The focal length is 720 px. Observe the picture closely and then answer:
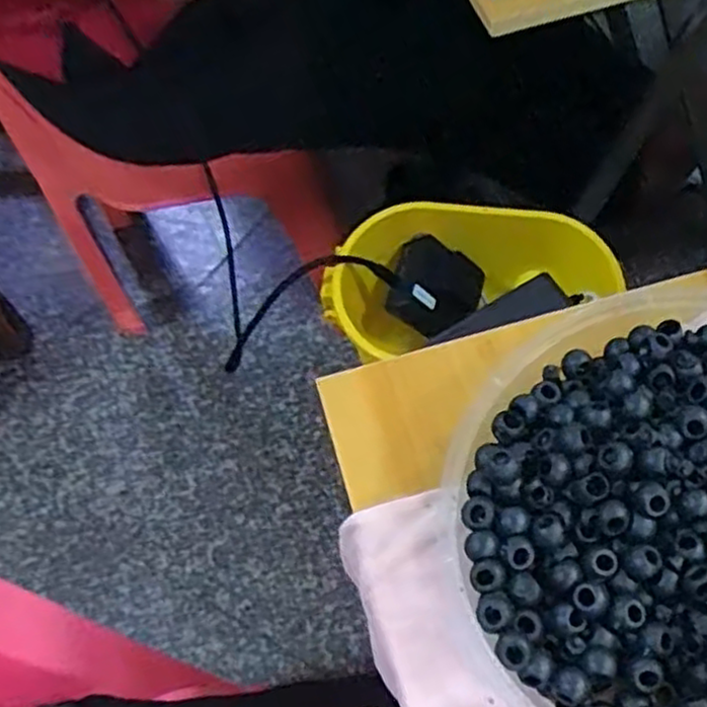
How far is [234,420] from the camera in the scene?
1.017 metres

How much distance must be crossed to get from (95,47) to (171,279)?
0.509 meters

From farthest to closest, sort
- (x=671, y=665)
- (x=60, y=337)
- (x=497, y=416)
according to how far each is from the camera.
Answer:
(x=60, y=337) > (x=497, y=416) > (x=671, y=665)

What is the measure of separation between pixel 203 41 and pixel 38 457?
59.1 centimetres

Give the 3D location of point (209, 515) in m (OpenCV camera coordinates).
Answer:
(-0.175, 0.213, 0.945)

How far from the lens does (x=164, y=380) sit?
107.1 centimetres

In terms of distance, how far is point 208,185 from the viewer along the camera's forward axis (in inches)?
33.66

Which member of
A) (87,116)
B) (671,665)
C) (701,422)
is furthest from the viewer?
(87,116)

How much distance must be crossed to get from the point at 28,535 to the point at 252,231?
526mm

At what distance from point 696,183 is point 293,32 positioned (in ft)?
2.333

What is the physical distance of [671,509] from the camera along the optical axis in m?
0.290

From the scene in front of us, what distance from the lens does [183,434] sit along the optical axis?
1016 millimetres

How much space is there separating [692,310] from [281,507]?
2.240 feet

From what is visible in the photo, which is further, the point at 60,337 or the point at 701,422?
the point at 60,337

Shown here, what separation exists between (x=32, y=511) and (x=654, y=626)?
884 mm

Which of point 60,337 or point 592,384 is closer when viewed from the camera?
point 592,384

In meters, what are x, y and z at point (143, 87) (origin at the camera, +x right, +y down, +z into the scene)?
(-0.167, -0.215, 0.731)

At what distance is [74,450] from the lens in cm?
102.2

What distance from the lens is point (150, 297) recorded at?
116.6cm

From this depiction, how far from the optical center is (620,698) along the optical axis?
10.41 inches

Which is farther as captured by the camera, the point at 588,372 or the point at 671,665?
the point at 588,372

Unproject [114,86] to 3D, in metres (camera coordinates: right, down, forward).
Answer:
(-0.190, -0.215, 0.733)

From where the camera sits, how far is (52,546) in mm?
952
